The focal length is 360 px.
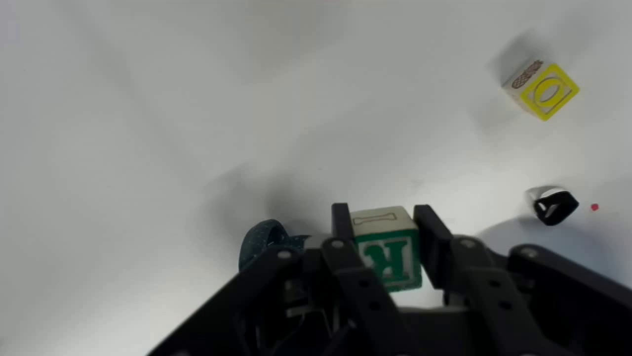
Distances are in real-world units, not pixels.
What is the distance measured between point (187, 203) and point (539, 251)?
297mm

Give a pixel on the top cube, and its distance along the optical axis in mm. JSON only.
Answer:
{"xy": [390, 262], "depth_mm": 157}

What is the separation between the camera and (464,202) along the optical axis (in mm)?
329

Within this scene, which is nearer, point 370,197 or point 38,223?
point 370,197

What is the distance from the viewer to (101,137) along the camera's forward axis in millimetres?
315

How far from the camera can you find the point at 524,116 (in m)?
0.291

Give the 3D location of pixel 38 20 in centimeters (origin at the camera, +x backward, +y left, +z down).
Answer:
(-27.4, 21.2, -12.1)

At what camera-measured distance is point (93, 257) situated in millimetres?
376

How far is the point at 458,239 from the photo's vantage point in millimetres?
130

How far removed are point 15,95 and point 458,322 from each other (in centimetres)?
37.1

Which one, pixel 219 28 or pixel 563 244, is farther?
pixel 563 244

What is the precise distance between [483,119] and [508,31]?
0.218ft

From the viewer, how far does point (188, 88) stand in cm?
29.3

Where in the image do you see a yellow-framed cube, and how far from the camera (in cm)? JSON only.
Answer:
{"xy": [549, 92], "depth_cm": 25.4}

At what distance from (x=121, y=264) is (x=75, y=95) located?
17.8 centimetres

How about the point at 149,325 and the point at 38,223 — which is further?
the point at 149,325

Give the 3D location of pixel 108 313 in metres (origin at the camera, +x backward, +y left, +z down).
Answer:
(-0.412, 0.239, 0.151)

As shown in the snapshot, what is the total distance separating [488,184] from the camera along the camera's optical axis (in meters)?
0.320

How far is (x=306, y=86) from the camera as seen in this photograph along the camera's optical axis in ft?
0.945
